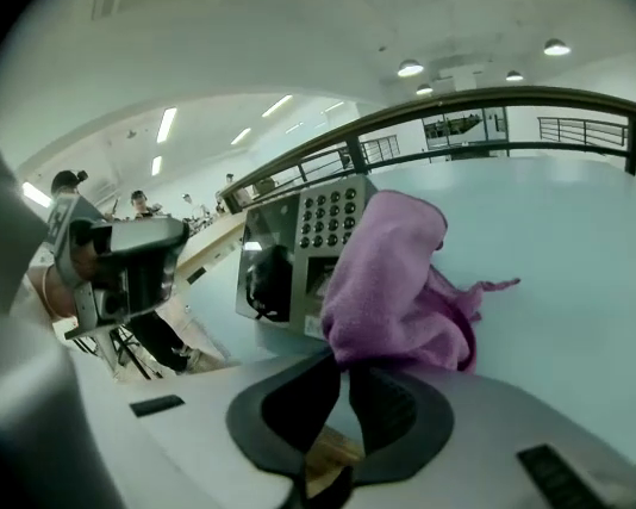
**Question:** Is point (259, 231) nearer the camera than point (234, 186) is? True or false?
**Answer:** True.

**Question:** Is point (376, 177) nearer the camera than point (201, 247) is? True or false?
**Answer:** True.

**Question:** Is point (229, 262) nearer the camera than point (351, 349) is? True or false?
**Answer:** False.

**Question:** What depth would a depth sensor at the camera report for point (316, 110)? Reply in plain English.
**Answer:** It's 458.5 centimetres away.

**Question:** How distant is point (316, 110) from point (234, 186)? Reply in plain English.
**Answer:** Approximately 478.9 centimetres.

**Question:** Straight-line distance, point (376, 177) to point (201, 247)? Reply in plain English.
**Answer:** They're about 92.6 centimetres apart.

